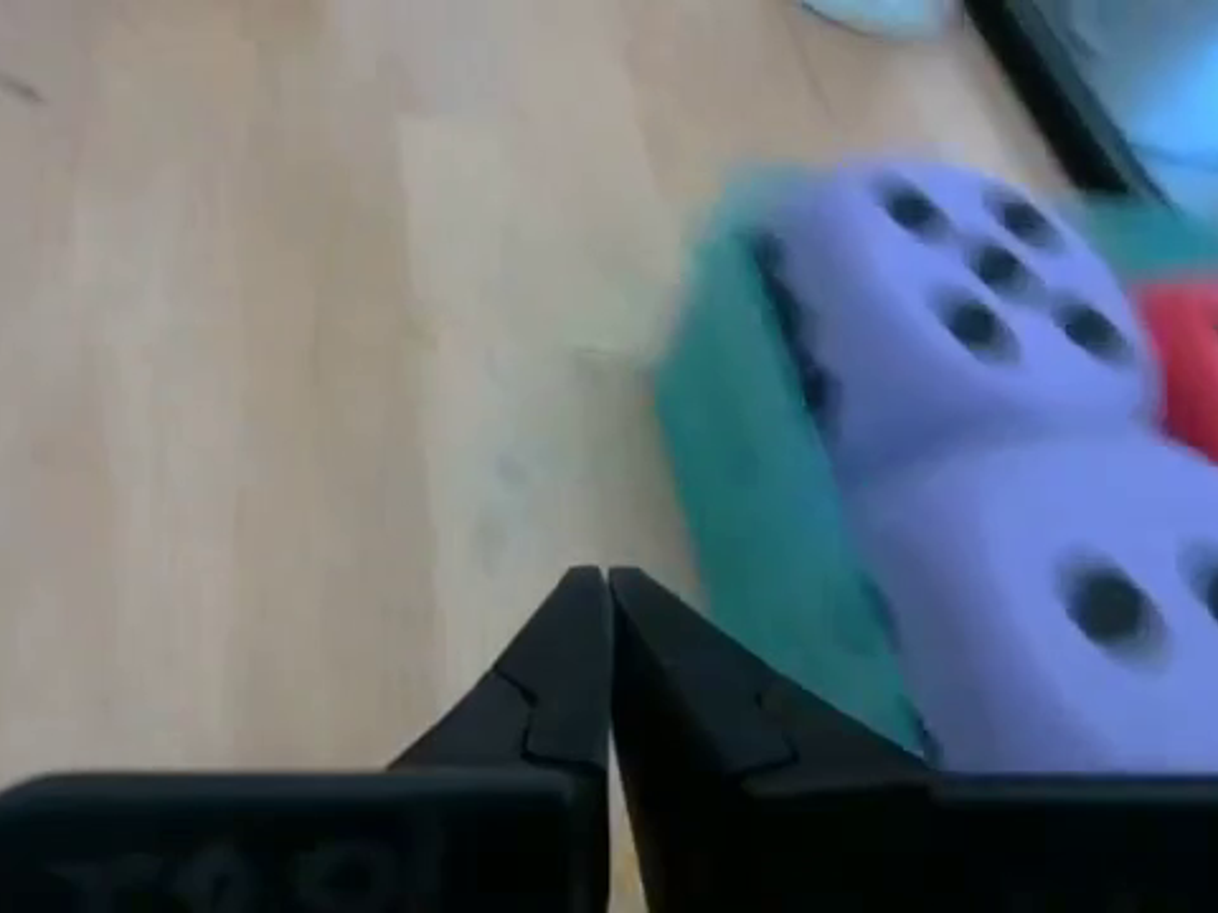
(1) Do you know how wide the purple-blue dice at [970, 341] is? Use a full sentence.
Solution: A grasp on the purple-blue dice at [970, 341] requires a jaw opening of about 0.074 m.
(2) Estimate the distance from the camera to the purple-blue dice at [970, 341]. Use a full sentence.
Solution: From where the picture was taken, the purple-blue dice at [970, 341] is about 0.176 m away.
